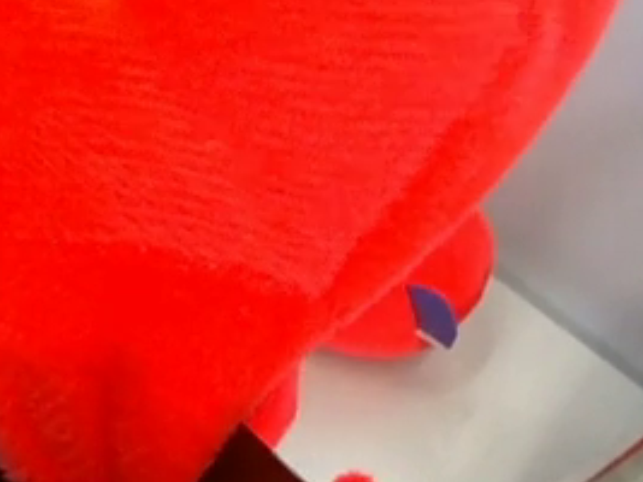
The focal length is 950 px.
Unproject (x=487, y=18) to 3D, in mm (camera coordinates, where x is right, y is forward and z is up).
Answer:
(15, 92, 21)

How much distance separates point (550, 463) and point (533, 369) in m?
0.065

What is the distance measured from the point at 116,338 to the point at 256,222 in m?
0.017

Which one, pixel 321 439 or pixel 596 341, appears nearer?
pixel 321 439

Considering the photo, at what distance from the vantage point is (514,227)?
2.199 feet

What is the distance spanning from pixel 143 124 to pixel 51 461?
0.031m

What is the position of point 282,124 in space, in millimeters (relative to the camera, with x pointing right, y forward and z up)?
(-4, 87, 11)

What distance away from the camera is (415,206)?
0.096 meters

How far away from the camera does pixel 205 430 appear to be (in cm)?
8.7

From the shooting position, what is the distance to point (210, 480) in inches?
3.57

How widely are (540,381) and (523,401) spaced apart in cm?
2.3

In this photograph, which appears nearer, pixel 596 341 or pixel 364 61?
pixel 364 61

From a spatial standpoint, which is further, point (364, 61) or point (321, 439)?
point (321, 439)

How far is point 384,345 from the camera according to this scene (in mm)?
522

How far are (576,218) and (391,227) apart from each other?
22.48 inches

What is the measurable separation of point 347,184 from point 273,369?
19 millimetres

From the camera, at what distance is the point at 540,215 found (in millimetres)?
656

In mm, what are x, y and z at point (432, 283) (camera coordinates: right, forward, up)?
(55, 510, -22)

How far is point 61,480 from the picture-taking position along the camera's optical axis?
0.283 ft

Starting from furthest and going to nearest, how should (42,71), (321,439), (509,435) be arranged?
(509,435) → (321,439) → (42,71)

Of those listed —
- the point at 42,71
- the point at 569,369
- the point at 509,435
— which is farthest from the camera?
the point at 569,369

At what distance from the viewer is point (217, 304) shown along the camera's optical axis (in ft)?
0.284

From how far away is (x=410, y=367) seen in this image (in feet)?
1.900
